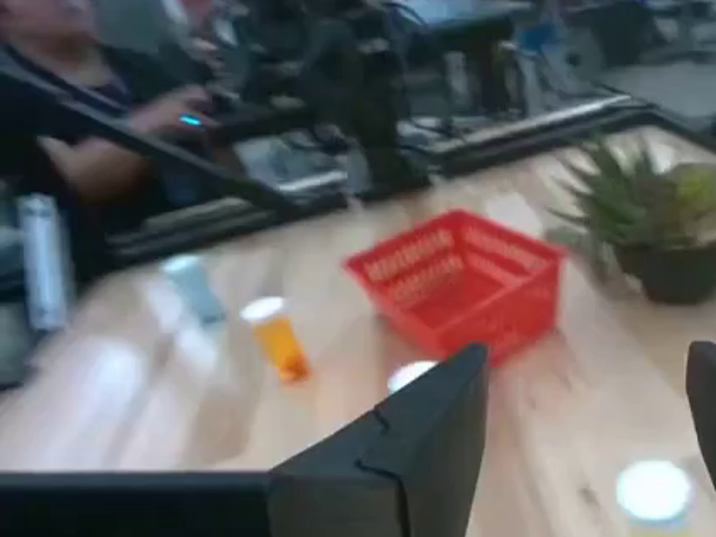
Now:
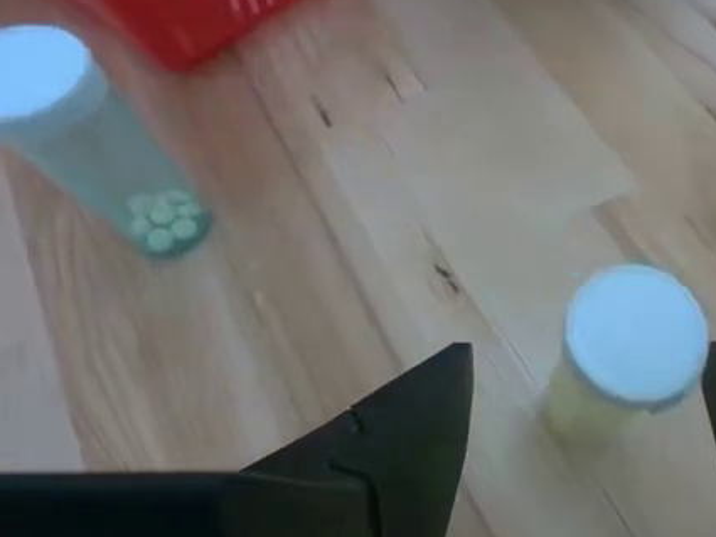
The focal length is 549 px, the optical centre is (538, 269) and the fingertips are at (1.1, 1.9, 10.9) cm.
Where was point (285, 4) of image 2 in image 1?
[521, 346]
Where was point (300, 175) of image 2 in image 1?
[515, 436]
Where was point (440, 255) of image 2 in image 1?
[586, 483]
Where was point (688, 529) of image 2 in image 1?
out of view
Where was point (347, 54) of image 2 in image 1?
[547, 371]
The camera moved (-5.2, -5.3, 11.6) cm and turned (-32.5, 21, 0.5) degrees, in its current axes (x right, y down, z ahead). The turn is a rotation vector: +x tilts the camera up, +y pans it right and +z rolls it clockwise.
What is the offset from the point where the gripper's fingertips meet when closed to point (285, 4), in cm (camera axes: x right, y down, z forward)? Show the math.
Same point in image 1: (521, 346)
Lens distortion: small
Corrected for the turn = (521, 346) rotated by (32.5, -21, -0.5) degrees = (289, 8)
Shift in x = 289 - 285 = 4 px, too small to triangulate
Depth by eye: about 20.4 cm
Right of the camera: about -9.5 cm
Down from the camera: about -10.0 cm
From the fingertips = (right, down, depth) - fingertips = (-9.5, -10.0, 20.4) - (1.1, 1.9, 10.9) = (-10.6, -11.9, 9.5) cm
If I closed now, would that point be between the fingertips? no
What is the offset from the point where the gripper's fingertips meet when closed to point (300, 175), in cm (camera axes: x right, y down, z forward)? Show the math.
Same point in image 1: (515, 436)
Lens distortion: small
Corrected for the turn = (515, 436) rotated by (32.5, -21, -0.5) degrees = (296, 114)
Shift in y = 114 - 175 = -61 px
Pixels from centre = 114 - 269 = -155 px
Depth = (focal length * move down - pixels from centre * move ahead) / shift = (549 * (-5.3) - (-155) * 11.6) / (-61) = (-2909.7 - (-1798)) / (-61) = -1111.7 / (-61) = 18.2 cm
Right of the camera = (x - centre x) * depth / focal length = (300 - 538) * 18.2 / 549 = -7.9 cm
Down from the camera = (y - centre y) * depth / focal length = (175 - 269) * 18.2 / 549 = -3.1 cm
From the fingertips = (right, down, depth) - fingertips = (-7.9, -3.1, 18.2) - (1.1, 1.9, 10.9) = (-9.0, -5.0, 7.3) cm
If I closed now, would that point be between the fingertips? no
